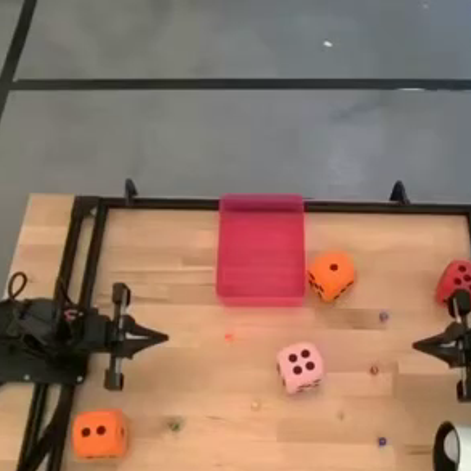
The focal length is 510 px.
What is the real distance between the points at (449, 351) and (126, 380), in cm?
55.4
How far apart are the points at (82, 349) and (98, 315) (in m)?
0.080
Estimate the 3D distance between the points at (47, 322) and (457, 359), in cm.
65.2
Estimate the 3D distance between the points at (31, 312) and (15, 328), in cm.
9.5
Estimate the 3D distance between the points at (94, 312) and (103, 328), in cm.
3.0
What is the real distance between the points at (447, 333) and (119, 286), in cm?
56.0
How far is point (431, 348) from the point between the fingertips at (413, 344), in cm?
3.0
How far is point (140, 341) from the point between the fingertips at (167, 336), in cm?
4.7
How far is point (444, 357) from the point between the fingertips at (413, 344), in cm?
5.8
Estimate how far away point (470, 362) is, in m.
0.843
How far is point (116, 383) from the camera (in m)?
0.838
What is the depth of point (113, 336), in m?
0.878
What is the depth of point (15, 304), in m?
0.874
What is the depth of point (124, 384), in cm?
89.2
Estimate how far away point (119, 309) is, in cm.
88.5
